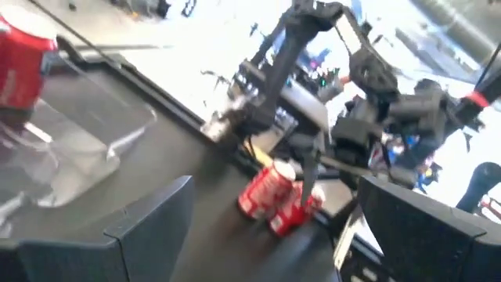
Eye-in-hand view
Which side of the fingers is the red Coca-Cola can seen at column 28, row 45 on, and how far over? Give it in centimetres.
left 29.4cm

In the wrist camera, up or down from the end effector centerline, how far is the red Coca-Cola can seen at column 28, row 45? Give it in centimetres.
up 6.5cm

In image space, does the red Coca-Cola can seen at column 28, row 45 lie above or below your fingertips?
above

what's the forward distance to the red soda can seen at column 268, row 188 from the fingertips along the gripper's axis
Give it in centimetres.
32.7cm

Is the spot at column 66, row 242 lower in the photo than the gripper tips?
yes

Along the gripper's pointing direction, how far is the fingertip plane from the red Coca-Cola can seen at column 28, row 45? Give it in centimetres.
24.3cm

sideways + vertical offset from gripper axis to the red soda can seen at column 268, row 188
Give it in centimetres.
right 1.9cm, down 18.6cm

